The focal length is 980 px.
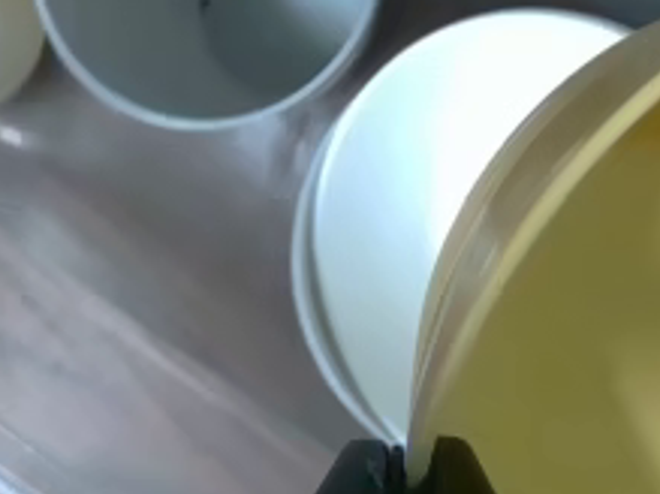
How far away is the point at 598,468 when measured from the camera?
13.7 centimetres

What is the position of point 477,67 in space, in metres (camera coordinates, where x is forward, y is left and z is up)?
(0.231, -0.036, 0.043)

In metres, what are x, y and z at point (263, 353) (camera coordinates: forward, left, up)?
(0.310, 0.020, -0.032)

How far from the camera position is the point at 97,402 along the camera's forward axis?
31.7 cm

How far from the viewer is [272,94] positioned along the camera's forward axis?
0.30 meters

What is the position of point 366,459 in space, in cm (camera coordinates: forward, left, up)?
(9.2, -0.4, -1.9)

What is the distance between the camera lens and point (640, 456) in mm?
139

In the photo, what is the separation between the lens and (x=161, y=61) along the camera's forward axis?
0.25 meters

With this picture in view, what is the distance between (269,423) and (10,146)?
0.389ft

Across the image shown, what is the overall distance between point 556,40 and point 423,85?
34 millimetres

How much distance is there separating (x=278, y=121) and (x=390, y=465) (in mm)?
218

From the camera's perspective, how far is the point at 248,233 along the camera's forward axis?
306 millimetres

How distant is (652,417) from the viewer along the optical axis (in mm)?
139

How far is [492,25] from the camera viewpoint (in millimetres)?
224

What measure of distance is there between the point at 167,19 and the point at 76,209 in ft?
0.24

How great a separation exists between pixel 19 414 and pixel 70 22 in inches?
5.87

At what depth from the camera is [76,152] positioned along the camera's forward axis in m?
0.31
